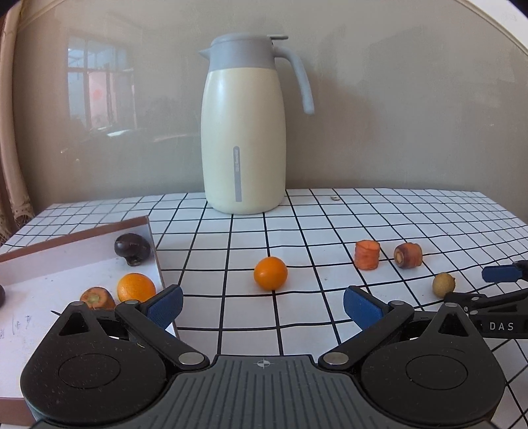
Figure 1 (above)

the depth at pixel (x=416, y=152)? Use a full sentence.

From the lens, pixel (x=416, y=152) is about 47.0 centimetres away.

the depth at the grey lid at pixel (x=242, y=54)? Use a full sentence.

The scene depth at the grey lid at pixel (x=242, y=54) is 27.4 centimetres.

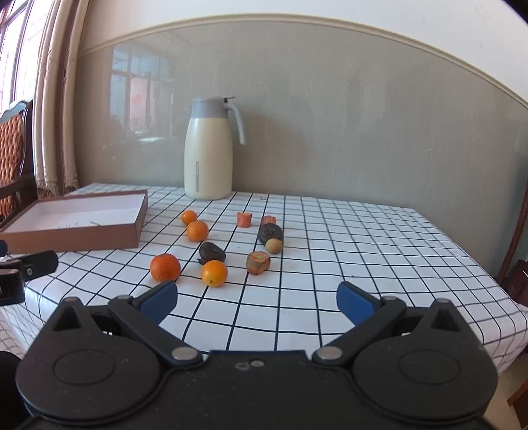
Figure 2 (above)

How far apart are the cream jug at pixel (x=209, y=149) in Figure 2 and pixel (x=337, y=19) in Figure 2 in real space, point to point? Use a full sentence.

The distance from the cream jug at pixel (x=209, y=149) in Figure 2 to pixel (x=337, y=19) in Figure 2 is 57.2 centimetres.

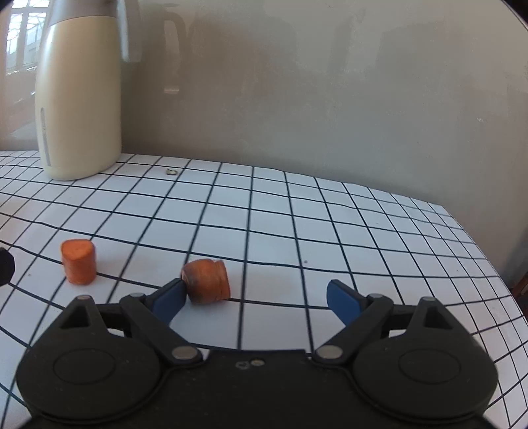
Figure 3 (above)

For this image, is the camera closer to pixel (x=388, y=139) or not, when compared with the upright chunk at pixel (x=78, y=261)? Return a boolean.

False

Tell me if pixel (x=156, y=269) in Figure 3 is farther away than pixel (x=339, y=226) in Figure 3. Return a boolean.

False

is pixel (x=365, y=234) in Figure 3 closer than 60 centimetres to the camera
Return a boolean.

True

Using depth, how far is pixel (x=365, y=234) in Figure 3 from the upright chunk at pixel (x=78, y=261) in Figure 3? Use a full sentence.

The upright chunk at pixel (x=78, y=261) in Figure 3 lies at a distance from pixel (x=365, y=234) in Figure 3 of about 28.1 centimetres.

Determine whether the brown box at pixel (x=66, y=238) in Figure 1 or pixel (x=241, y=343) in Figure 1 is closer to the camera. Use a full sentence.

Of pixel (x=241, y=343) in Figure 1 and the brown box at pixel (x=66, y=238) in Figure 1, the one nearer the lens is pixel (x=241, y=343) in Figure 1.

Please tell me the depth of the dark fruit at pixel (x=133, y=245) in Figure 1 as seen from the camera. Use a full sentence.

The image puts the dark fruit at pixel (x=133, y=245) in Figure 1 at a depth of 24.3 centimetres.

